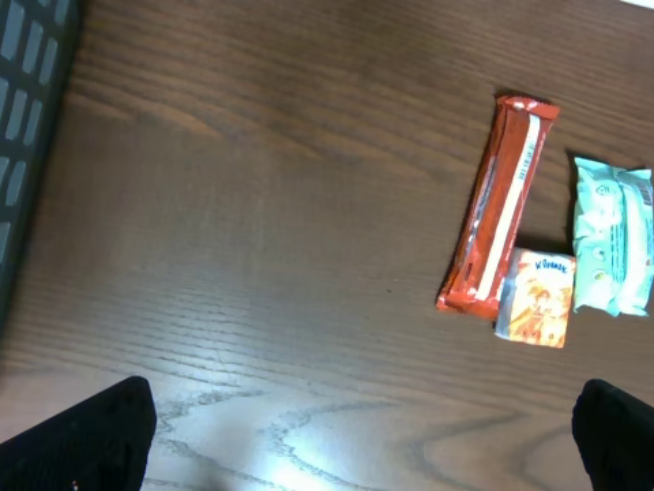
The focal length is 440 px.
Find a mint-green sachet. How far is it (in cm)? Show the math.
Position in the image: (613, 217)
Edge pixels: (615, 168), (615, 315)
Span in pixels = 315 - 168 = 147 px
True span ≈ 12.1 cm
Depth = focal length · true span / span in pixels = 440 · 12.1 / 147 = 36.2 cm
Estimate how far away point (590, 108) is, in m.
0.378
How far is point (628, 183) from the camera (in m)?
0.347
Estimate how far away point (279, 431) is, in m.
0.341
